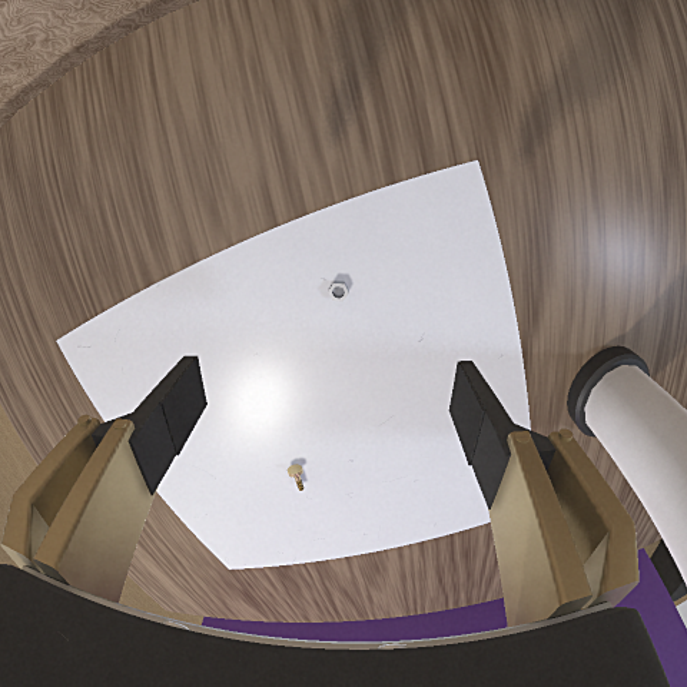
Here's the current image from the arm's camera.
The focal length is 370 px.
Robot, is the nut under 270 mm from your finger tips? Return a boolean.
true

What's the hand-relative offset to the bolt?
left 41 mm, then down 164 mm, then forward 113 mm

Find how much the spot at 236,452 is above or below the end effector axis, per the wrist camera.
down 154 mm

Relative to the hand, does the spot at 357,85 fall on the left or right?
right

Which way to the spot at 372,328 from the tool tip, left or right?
right

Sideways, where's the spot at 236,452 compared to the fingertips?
left 98 mm

